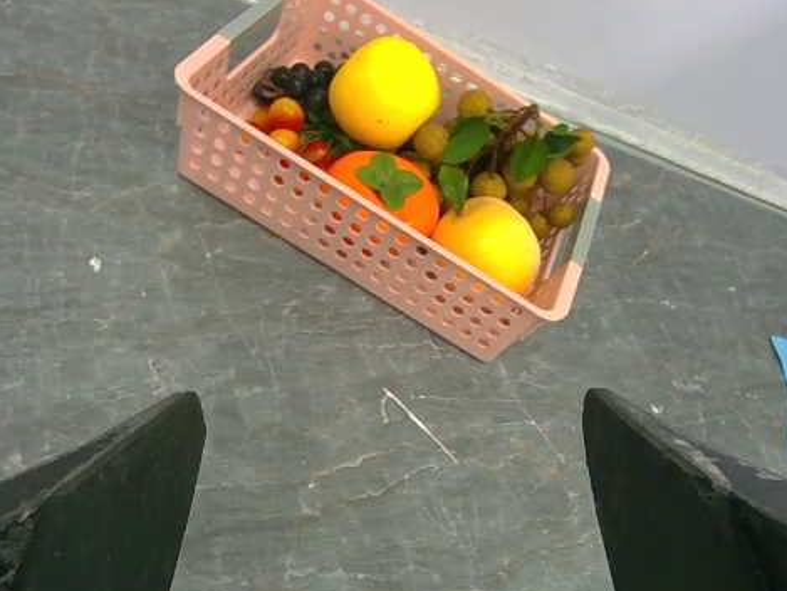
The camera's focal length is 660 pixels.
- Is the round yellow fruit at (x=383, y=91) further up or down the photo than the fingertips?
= up
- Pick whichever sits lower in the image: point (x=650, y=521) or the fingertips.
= point (x=650, y=521)
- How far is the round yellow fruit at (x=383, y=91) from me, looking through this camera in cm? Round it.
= 47
